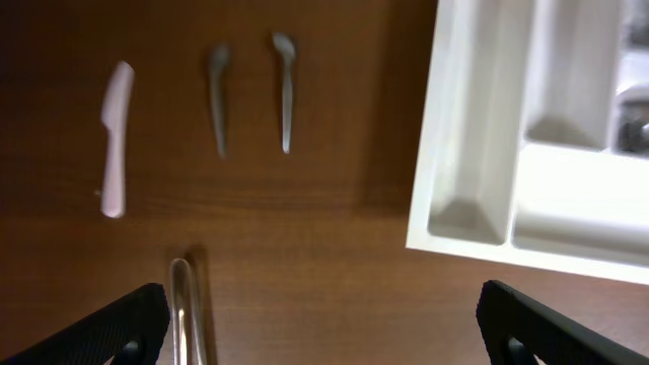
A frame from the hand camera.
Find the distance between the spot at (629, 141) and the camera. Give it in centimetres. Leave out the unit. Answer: 34.7
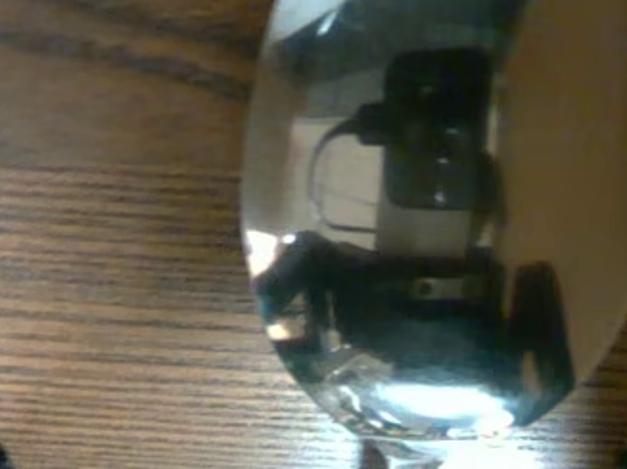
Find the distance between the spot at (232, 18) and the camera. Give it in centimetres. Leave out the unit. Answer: 6.4
